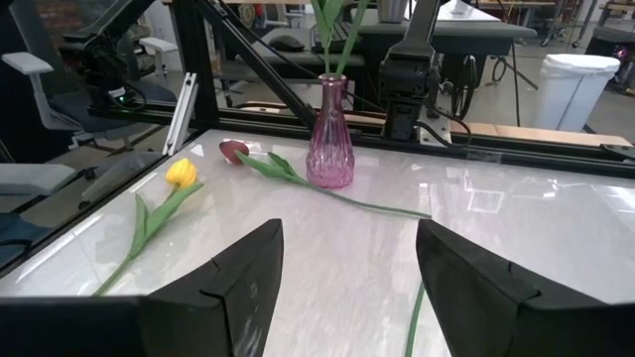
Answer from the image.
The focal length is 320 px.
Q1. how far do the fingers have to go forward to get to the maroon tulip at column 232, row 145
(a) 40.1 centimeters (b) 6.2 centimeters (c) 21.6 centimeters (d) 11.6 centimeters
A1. (a) 40.1 centimeters

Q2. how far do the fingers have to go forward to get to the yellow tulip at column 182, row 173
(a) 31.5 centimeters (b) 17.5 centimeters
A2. (a) 31.5 centimeters

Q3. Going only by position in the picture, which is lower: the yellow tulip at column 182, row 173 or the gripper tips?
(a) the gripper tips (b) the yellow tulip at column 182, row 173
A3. (a) the gripper tips

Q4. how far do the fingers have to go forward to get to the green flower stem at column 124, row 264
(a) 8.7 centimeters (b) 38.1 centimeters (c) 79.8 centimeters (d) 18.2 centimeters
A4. (d) 18.2 centimeters

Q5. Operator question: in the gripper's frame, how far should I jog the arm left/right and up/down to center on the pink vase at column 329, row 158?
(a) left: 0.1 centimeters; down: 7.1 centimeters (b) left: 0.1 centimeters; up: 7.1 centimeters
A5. (a) left: 0.1 centimeters; down: 7.1 centimeters

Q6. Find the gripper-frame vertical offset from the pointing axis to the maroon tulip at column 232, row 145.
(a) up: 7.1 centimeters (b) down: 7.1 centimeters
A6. (b) down: 7.1 centimeters

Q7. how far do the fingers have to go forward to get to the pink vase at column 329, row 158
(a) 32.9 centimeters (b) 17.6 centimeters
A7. (a) 32.9 centimeters

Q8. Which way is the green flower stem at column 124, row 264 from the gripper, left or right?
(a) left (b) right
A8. (a) left

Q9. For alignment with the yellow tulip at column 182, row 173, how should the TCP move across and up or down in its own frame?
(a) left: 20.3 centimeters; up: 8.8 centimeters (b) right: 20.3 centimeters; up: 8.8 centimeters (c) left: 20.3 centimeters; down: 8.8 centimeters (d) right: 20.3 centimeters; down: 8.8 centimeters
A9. (c) left: 20.3 centimeters; down: 8.8 centimeters

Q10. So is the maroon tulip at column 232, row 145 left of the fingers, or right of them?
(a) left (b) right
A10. (a) left

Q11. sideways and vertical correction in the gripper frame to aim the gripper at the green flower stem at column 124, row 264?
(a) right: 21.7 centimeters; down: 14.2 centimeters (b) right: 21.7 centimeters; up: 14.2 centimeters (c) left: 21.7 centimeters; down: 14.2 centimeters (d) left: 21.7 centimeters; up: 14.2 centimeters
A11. (c) left: 21.7 centimeters; down: 14.2 centimeters

